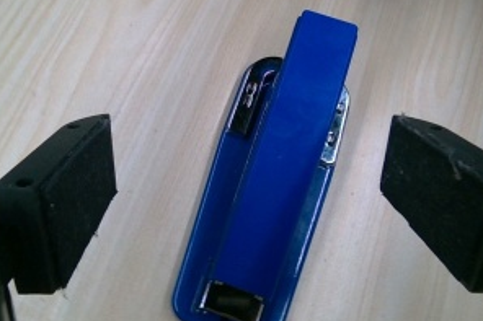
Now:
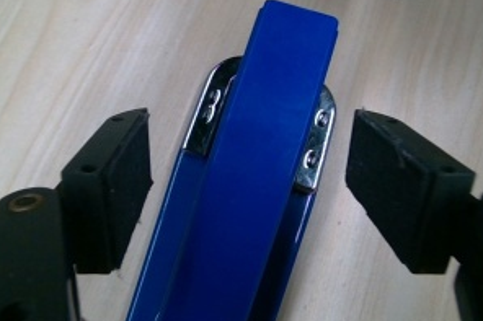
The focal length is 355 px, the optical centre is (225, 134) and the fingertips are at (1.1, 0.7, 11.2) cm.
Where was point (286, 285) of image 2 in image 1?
[307, 250]
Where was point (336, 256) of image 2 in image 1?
[350, 220]
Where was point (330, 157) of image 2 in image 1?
[346, 139]
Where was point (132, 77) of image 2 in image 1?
[180, 72]
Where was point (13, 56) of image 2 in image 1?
[79, 53]
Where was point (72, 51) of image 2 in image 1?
[128, 51]
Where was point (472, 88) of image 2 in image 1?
[459, 89]
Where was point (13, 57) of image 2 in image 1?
[79, 54]
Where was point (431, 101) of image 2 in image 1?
[426, 98]
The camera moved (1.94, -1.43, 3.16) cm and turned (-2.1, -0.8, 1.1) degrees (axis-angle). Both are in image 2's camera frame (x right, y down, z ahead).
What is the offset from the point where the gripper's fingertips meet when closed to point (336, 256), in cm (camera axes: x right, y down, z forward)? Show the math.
In image 1: (350, 220)
Lens distortion: small
Corrected for the turn = (350, 220) rotated by (2.1, 0.8, -1.1) degrees = (356, 204)
Disparity in y = 204 - 256 = -52 px
Pixels from centre = 204 - 134 = 70 px
Depth = (focal length * move down - pixels from centre * move ahead) / disparity = (355 * (-1.43) - 70 * 3.16) / (-52) = (-507.65 - 221.2) / (-52) = -728.85 / (-52) = 14.0 cm
Right of the camera = (x - centre x) * depth / focal length = (336 - 225) * 14.0 / 355 = 4.4 cm
Down from the camera = (y - centre y) * depth / focal length = (256 - 134) * 14.0 / 355 = 4.8 cm
From the fingertips = (right, down, depth) - fingertips = (4.4, 4.8, 14.0) - (1.1, 0.7, 11.2) = (3.3, 4.1, 2.8) cm
Between the fingers? no
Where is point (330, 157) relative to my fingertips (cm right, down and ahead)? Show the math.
In image 1: (346, 139)
Lens distortion: small
Corrected for the turn = (346, 139) rotated by (2.1, 0.8, -1.1) degrees = (352, 124)
Disparity in y = 124 - 157 = -33 px
Pixels from centre = 124 - 134 = -10 px
Depth = (focal length * move down - pixels from centre * move ahead) / disparity = (355 * (-1.43) - (-10) * 3.16) / (-33) = (-507.65 - (-31.6)) / (-33) = -476.05 / (-33) = 14.4 cm
Right of the camera = (x - centre x) * depth / focal length = (330 - 225) * 14.4 / 355 = 4.3 cm
Down from the camera = (y - centre y) * depth / focal length = (157 - 134) * 14.4 / 355 = 0.9 cm
From the fingertips = (right, down, depth) - fingertips = (4.3, 0.9, 14.4) - (1.1, 0.7, 11.2) = (3.2, 0.2, 3.2) cm
Between the fingers? no
